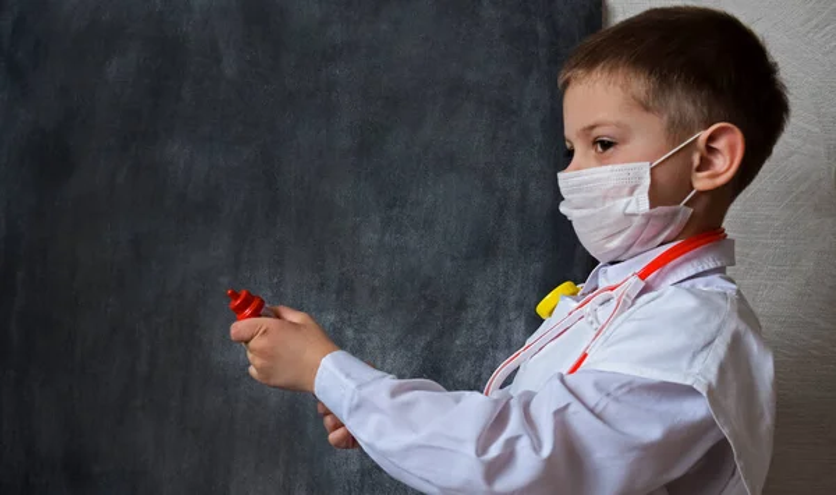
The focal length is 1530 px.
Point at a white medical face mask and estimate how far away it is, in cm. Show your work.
Location: (620, 209)
Edges: (560, 202), (690, 215)
Size in pixels = √((690 − 560)² + (215 − 202)²) = 131 px
Actual size ≈ 10.2 cm
Depth = focal length × actual size ÷ size in pixels = 1530 × 10.2 ÷ 131 = 119.1 cm
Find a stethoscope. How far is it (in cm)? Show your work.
Location: (594, 304)
Edges: (485, 388), (722, 229)
Size in pixels = √((722 − 485)² + (388 − 229)²) = 285 px
Actual size ≈ 22.2 cm
Depth = focal length × actual size ÷ size in pixels = 1530 × 22.2 ÷ 285 = 119.2 cm
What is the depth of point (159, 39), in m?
1.573
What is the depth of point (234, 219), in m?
1.544
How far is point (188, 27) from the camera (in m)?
1.569
